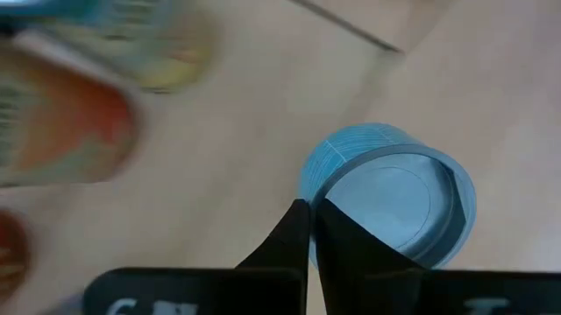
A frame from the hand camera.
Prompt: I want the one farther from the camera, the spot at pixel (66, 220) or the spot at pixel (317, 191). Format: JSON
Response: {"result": "spot at pixel (66, 220)"}

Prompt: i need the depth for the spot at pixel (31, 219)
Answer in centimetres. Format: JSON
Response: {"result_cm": 18.2}

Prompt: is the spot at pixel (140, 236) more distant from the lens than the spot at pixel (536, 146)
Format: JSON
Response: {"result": false}

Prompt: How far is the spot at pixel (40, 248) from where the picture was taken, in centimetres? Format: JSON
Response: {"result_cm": 18.0}

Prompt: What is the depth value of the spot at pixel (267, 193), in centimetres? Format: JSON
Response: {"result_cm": 17.7}

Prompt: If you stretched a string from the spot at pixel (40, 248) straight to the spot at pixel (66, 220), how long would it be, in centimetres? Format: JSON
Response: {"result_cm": 2.4}

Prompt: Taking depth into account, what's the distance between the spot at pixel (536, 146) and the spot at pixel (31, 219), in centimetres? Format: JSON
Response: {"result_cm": 35.6}

